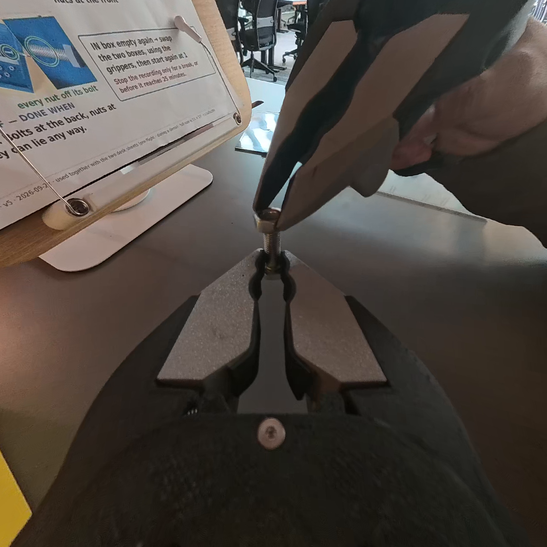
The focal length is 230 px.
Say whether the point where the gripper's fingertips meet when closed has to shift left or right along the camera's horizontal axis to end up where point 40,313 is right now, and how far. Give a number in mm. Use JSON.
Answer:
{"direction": "left", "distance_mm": 203}

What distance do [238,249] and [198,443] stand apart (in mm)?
222

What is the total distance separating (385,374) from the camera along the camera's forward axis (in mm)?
66

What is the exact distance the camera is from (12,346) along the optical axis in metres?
0.183

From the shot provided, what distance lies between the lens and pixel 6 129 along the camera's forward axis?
136mm

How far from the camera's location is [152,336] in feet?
0.252

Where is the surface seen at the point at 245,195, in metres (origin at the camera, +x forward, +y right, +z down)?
(0.325, -0.040, -0.111)

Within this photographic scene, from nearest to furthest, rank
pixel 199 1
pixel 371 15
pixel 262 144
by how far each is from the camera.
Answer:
1. pixel 371 15
2. pixel 199 1
3. pixel 262 144

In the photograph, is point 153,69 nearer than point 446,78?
No

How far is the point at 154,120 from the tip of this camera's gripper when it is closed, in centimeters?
16.4

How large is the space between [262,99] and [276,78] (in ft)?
11.940

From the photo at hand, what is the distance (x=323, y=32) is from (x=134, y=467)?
18.6 cm

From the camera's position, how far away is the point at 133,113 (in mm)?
188

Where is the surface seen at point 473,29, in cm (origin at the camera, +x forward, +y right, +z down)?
(8.0, 7.0, -8.5)

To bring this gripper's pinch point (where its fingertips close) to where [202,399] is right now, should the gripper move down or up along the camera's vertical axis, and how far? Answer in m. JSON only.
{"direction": "down", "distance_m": 0.048}

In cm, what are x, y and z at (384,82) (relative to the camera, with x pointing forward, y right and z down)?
(9.3, 4.5, -7.8)

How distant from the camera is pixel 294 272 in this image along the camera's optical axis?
11.0 centimetres

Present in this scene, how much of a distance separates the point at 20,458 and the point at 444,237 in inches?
16.93

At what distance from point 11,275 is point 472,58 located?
1.190 ft

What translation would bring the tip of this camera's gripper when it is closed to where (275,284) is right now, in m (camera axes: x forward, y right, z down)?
(0.082, 0.002, 0.026)

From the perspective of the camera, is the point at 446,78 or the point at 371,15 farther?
the point at 371,15

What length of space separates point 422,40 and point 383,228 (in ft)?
0.732

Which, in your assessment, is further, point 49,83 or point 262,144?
point 262,144

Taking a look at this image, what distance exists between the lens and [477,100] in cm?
12.4

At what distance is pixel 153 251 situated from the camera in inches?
9.92

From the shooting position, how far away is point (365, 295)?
230 mm

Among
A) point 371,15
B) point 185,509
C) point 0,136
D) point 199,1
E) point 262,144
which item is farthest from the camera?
point 262,144
